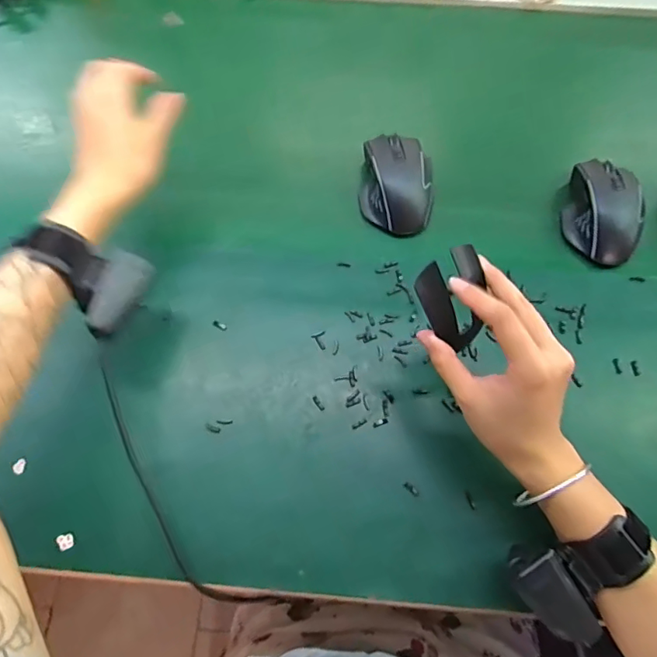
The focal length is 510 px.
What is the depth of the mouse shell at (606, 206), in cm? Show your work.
Edges: (606, 160), (606, 267)
Actual span ≈ 10.7 cm
Span in pixels = 267 − 160 = 107 px
Depth = focal length × actual span / span in pixels = 510 × 10.7 / 107 = 51.0 cm
